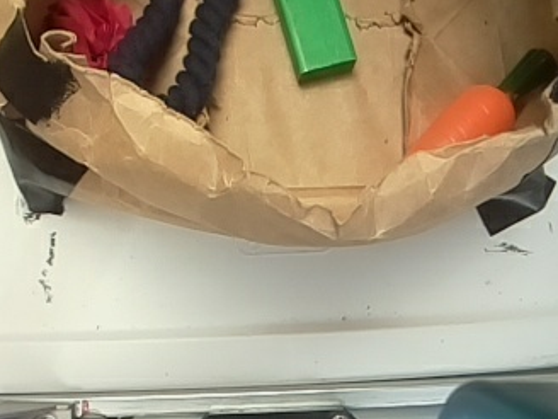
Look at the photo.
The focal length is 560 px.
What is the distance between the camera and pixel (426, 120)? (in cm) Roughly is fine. 29 cm.
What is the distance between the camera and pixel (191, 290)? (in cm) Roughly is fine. 28 cm.
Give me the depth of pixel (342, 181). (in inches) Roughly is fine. 11 in.
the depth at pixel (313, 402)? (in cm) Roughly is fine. 28 cm.
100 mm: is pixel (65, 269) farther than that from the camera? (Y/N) Y.
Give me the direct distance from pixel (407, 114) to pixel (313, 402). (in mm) 152 mm.
